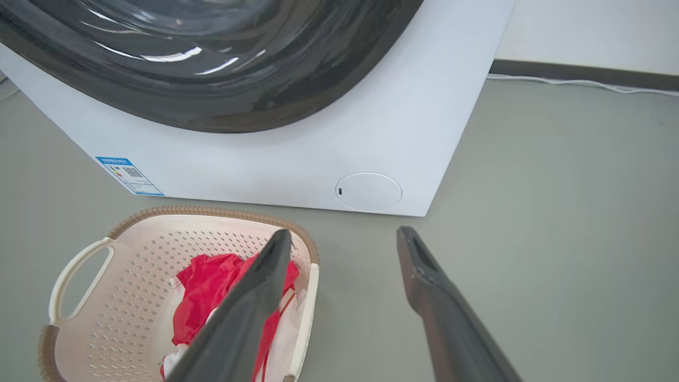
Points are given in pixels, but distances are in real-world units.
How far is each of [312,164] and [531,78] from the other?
784 millimetres

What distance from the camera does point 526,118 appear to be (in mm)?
675

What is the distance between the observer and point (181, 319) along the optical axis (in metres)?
0.400

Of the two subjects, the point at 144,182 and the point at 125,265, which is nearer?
the point at 125,265

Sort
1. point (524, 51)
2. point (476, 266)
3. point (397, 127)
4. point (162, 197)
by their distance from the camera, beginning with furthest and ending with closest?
1. point (524, 51)
2. point (162, 197)
3. point (476, 266)
4. point (397, 127)

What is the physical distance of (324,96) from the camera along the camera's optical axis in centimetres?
29.9

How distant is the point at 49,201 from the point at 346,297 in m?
0.760

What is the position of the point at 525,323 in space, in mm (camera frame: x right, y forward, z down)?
(284, 396, 174)

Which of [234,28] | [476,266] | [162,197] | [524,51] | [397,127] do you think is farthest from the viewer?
[524,51]

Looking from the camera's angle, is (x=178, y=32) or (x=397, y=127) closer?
(x=178, y=32)

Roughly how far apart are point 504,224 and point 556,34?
668mm

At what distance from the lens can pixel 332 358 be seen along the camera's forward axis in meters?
0.385

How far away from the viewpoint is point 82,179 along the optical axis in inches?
25.30

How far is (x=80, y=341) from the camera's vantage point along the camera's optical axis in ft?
1.003

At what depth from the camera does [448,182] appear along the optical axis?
0.561 meters

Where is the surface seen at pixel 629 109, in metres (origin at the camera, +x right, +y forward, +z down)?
(0.794, 0.681, -0.279)

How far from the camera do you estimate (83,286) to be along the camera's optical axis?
18.82 inches

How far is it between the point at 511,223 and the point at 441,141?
0.262m

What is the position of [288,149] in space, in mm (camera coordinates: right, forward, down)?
(-78, 397, -93)

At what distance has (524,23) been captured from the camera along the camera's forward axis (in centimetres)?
72.3

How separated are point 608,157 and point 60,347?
1.029 metres

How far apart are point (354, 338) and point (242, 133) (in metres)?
0.348
